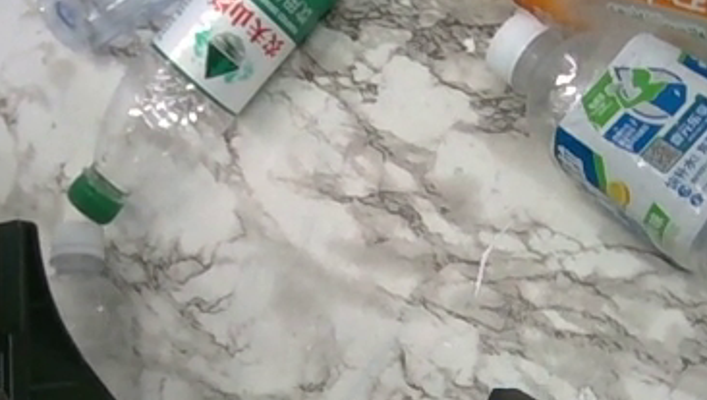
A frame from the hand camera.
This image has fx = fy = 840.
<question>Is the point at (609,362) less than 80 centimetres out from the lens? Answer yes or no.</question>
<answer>Yes.</answer>
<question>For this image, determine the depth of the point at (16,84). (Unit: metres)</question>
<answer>I'd estimate 0.596 metres.</answer>
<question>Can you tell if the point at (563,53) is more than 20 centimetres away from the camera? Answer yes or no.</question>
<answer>Yes.</answer>
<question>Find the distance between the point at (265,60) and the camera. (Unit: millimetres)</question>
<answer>It's roughly 468 millimetres from the lens.</answer>
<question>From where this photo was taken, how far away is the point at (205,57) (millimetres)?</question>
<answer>About 457 millimetres from the camera.</answer>
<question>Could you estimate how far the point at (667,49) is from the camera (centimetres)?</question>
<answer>It's about 35.0 centimetres away.</answer>
